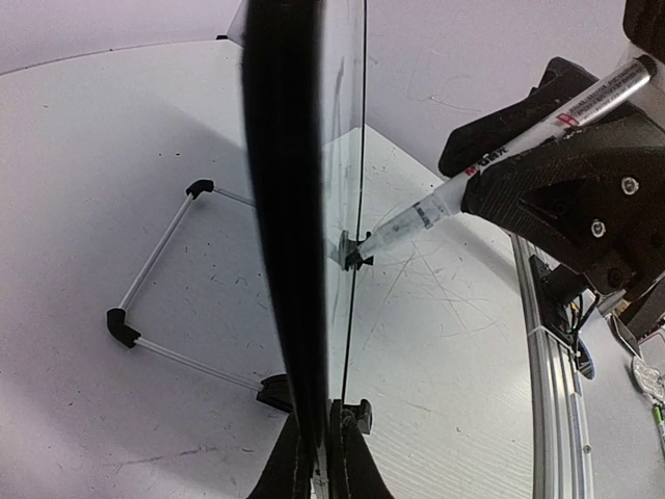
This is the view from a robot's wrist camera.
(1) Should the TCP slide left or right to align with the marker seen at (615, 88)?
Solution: Right
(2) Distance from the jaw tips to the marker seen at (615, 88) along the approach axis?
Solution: 3.4 centimetres
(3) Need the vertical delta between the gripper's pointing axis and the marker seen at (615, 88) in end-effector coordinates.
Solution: Up 9.8 centimetres
